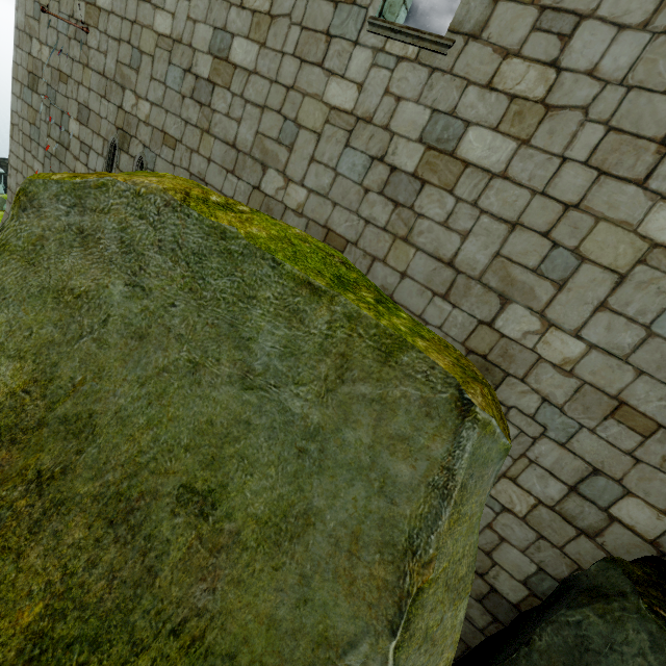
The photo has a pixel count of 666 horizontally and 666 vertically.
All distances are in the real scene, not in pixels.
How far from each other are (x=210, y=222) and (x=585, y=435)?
4147mm

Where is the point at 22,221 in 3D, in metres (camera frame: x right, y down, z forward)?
(-1.89, -0.68, 2.03)

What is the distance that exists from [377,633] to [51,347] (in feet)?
7.40

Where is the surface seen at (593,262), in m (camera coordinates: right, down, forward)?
(2.58, -0.70, 3.29)

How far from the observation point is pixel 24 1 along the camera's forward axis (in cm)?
764

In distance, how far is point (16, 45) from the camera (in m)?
8.09

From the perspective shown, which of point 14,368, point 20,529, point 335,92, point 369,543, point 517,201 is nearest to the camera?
point 369,543

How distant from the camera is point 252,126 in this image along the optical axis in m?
5.06

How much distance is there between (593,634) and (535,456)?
1683 millimetres

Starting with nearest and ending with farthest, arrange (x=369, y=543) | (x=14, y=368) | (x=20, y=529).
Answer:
(x=369, y=543), (x=20, y=529), (x=14, y=368)

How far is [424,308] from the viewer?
166 inches

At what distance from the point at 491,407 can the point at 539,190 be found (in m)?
2.99

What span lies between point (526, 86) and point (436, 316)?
250 cm

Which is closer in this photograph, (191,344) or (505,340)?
(191,344)

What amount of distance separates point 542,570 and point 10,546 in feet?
16.6

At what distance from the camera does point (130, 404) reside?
1.91 meters

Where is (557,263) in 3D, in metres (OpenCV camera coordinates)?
(2.32, -0.72, 3.45)

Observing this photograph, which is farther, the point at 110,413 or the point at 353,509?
the point at 110,413

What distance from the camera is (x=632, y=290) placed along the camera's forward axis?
318 centimetres

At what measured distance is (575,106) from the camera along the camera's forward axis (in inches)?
126

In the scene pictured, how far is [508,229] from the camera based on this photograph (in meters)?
3.63

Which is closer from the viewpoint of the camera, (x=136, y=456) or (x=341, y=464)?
(x=341, y=464)

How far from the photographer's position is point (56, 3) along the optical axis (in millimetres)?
7031
